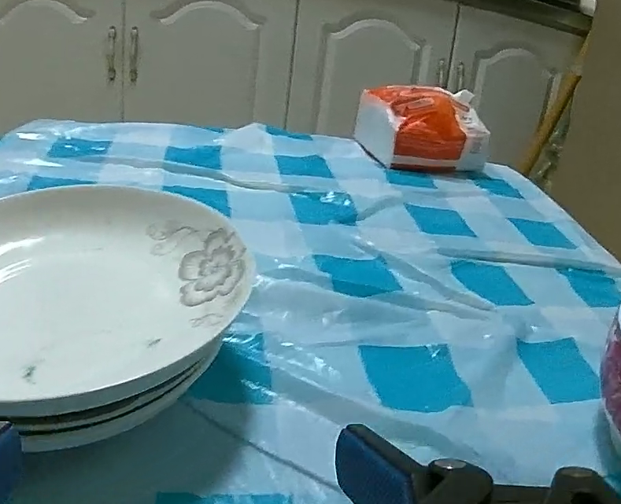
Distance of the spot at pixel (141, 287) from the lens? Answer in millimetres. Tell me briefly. From the lens, the spot at pixel (141, 287) is about 246 mm away.
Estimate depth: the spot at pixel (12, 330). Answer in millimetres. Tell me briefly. The camera sees the spot at pixel (12, 330) at a depth of 214 mm.
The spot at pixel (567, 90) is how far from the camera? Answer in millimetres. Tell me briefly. Measured from the camera, the spot at pixel (567, 90) is 1284 mm away.
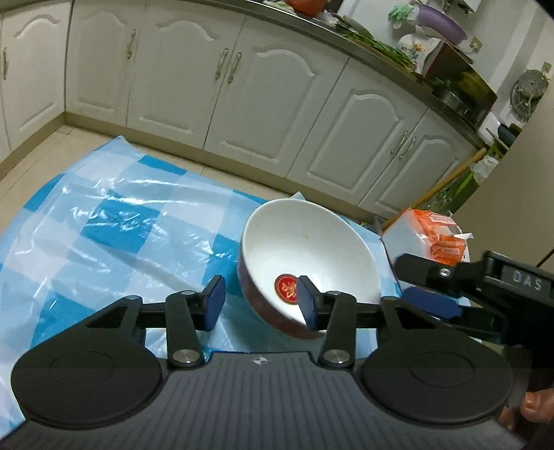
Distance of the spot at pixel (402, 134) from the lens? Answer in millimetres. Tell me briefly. From the lens, the spot at pixel (402, 134) is about 836 mm away.
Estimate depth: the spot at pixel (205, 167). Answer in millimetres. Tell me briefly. The camera sees the spot at pixel (205, 167) at a depth of 958 mm.
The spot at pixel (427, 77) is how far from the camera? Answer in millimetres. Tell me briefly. Measured from the camera, the spot at pixel (427, 77) is 756 mm away.
